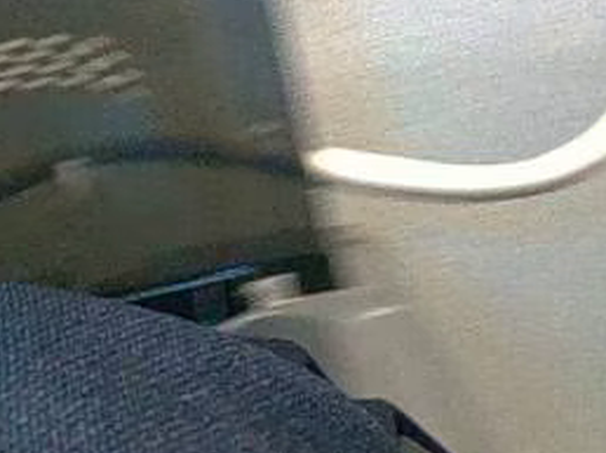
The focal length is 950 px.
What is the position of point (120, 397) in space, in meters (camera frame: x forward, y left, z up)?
(0.070, 0.014, -0.013)

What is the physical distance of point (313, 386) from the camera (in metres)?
0.09

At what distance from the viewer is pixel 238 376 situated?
7.9 cm

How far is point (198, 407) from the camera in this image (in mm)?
73

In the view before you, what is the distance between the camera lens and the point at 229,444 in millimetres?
71

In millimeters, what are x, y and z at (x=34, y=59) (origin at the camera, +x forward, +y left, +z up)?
(411, 115, 70)

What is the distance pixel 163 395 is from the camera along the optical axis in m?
0.07

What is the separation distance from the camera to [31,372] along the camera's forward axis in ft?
0.23

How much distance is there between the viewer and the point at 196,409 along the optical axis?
0.07 m

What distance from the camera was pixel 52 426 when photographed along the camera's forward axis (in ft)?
0.22

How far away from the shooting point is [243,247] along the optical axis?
1.398 feet
